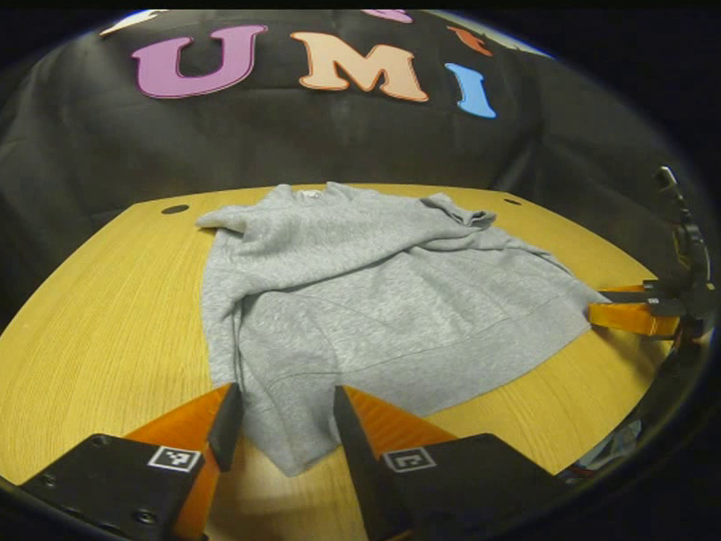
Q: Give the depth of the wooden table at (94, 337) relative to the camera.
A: 5.5 in.
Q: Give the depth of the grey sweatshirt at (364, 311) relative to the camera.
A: 8.4 in.
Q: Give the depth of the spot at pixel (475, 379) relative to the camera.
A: 6.5 in.
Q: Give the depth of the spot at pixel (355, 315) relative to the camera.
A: 8.1 in.
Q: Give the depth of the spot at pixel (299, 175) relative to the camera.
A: 26.3 in.
